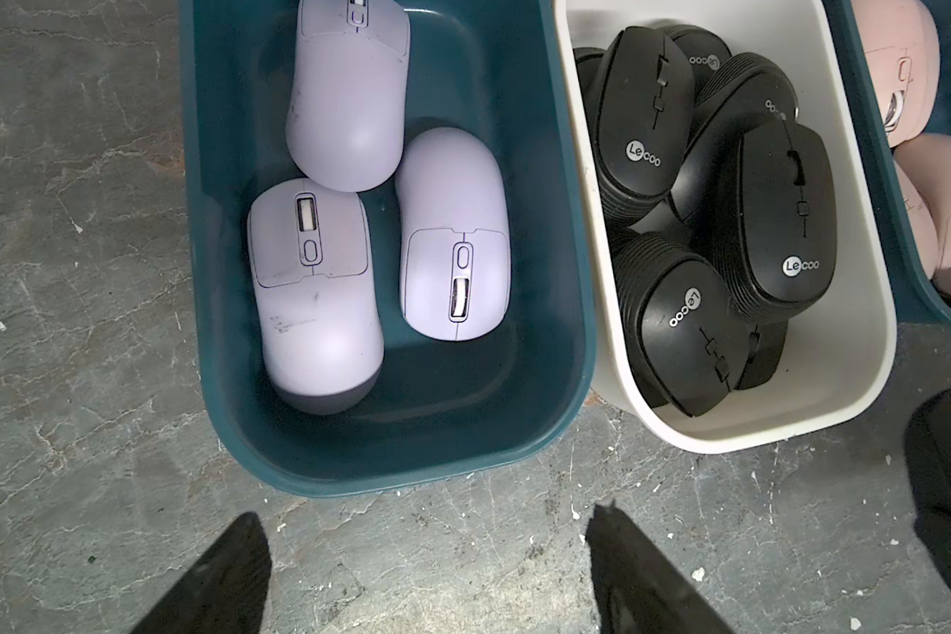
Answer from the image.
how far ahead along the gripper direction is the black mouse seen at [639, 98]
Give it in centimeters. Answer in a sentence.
Moving straight along its axis, the tool tip reaches the level of the black mouse seen at [639, 98] after 19.0cm.
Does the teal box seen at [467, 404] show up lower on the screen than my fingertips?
Nope.
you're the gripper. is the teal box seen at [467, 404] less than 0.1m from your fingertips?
nope
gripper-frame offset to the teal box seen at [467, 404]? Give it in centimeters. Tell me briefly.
Move 2.0cm right, 8.7cm down and 13.9cm forward.
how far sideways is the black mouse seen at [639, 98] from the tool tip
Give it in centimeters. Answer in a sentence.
To be in line with the black mouse seen at [639, 98], the fingertips should slide 10.5cm right.
